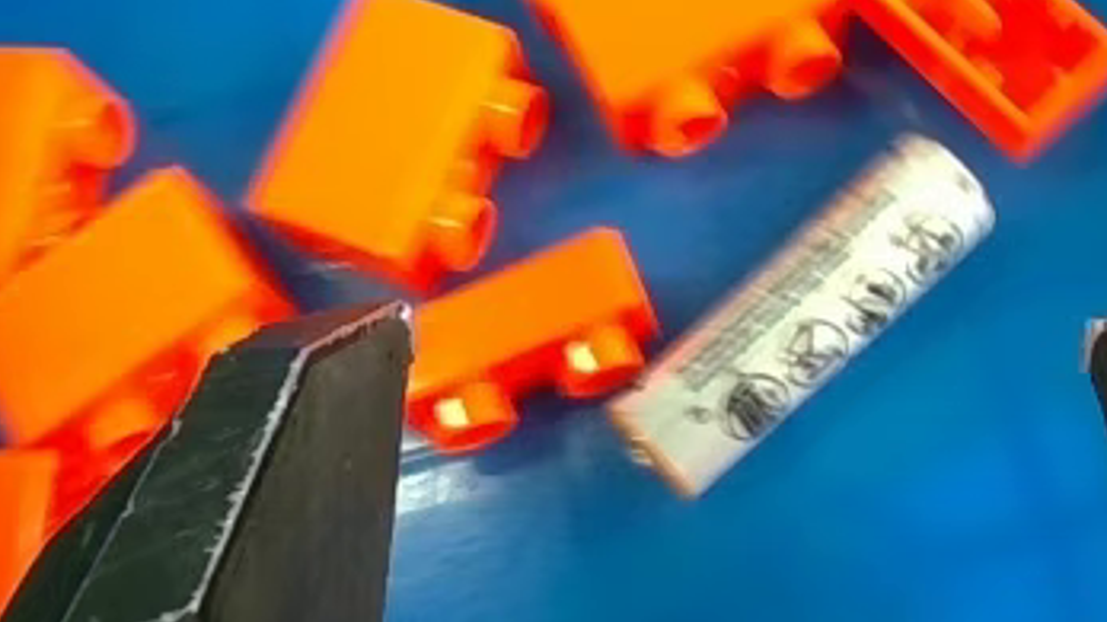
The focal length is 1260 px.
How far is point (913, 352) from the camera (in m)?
0.152
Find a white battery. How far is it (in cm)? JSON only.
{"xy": [913, 212], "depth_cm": 14.5}
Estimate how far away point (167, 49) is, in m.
0.164
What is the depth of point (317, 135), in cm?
14.4
